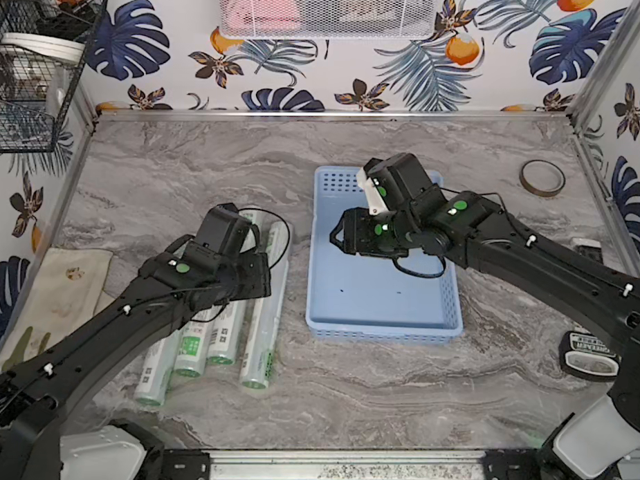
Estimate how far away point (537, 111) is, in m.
1.284
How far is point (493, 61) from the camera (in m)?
1.151
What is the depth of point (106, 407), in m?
0.829
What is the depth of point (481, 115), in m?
1.282
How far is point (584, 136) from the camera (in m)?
1.257
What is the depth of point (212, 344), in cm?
85.5
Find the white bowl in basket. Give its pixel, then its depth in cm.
(59, 47), 81.6 cm
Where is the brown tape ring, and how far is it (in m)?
(533, 189), 1.102 m
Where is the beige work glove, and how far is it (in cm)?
(67, 282), 96.6 cm
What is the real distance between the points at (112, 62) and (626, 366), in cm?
110.0
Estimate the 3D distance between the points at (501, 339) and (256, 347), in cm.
42.6
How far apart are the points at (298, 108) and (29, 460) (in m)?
0.977
